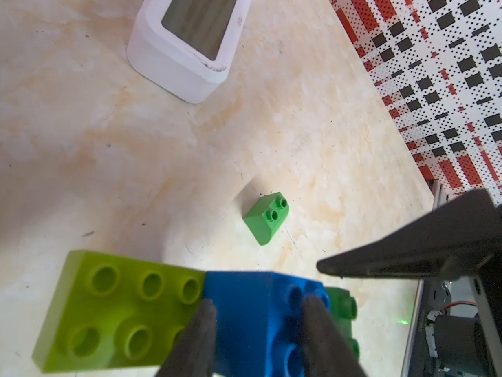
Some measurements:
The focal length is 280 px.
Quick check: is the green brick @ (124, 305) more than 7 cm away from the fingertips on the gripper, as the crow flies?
no
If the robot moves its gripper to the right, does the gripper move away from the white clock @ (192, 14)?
yes
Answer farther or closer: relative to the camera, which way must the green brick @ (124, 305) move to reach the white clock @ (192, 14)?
farther
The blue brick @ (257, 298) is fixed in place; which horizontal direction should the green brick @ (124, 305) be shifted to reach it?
right
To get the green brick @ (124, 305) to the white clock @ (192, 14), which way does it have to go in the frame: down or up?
up
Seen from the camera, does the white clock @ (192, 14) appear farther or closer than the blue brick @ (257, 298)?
farther
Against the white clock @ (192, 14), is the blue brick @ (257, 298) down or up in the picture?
down
